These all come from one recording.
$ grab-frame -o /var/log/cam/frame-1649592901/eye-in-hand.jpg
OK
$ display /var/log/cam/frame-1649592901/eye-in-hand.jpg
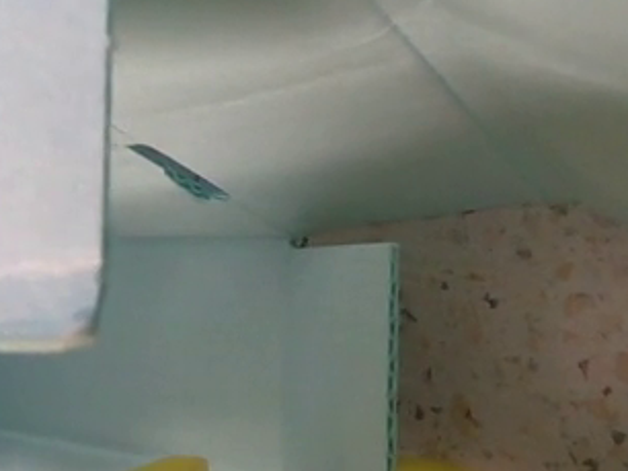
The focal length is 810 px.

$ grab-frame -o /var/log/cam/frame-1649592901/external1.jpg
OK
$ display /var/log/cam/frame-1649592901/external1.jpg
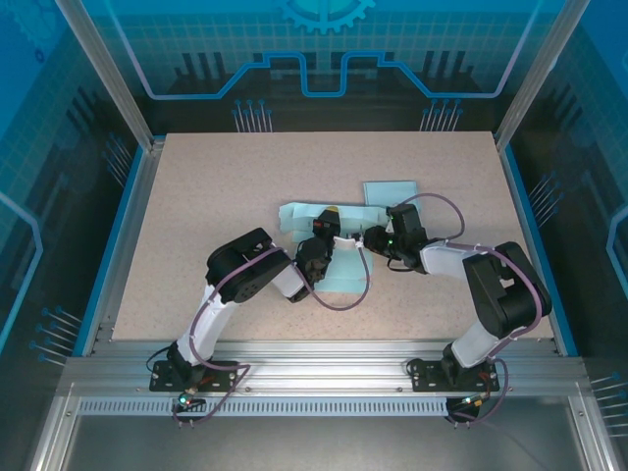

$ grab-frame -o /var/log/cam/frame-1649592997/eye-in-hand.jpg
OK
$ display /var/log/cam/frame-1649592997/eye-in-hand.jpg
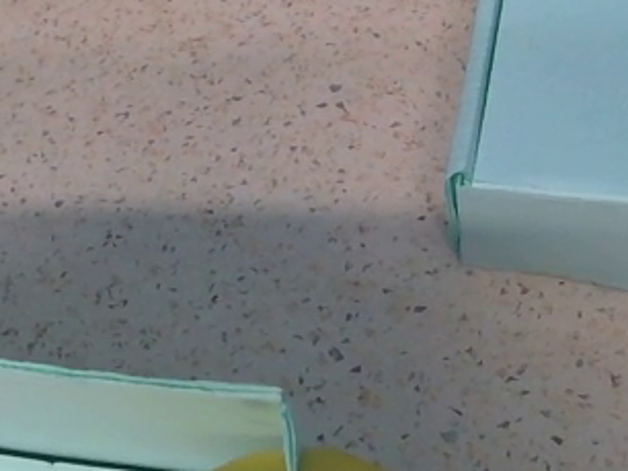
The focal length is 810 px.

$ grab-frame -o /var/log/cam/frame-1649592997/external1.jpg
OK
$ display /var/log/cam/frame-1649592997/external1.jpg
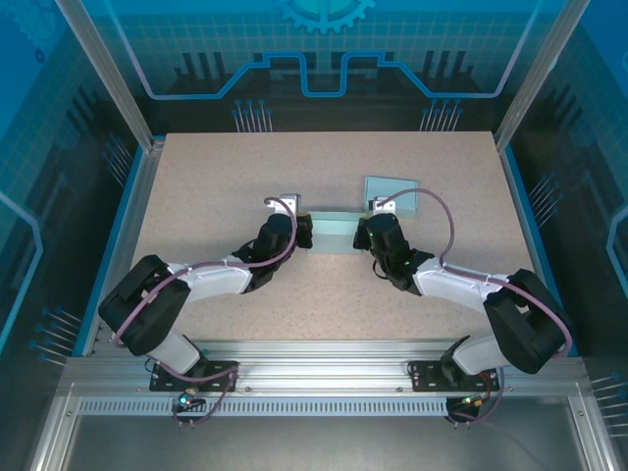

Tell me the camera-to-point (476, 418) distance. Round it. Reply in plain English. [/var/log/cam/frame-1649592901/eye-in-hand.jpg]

Point (476, 418) appears at a camera distance of 11 cm.

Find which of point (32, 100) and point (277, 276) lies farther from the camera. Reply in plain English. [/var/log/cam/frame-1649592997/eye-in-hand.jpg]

Comparing point (32, 100) with point (277, 276), the object at greater depth is point (32, 100).

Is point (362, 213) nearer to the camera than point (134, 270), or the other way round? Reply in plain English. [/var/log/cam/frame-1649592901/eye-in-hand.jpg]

Looking at point (134, 270) and point (362, 213), what sits nearer the lens is point (362, 213).

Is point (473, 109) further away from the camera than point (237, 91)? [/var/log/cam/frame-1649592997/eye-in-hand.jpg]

No.

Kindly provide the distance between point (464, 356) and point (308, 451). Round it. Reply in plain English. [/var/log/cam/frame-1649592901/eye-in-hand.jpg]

Taking depth into account, point (464, 356) and point (308, 451) are 3 cm apart.

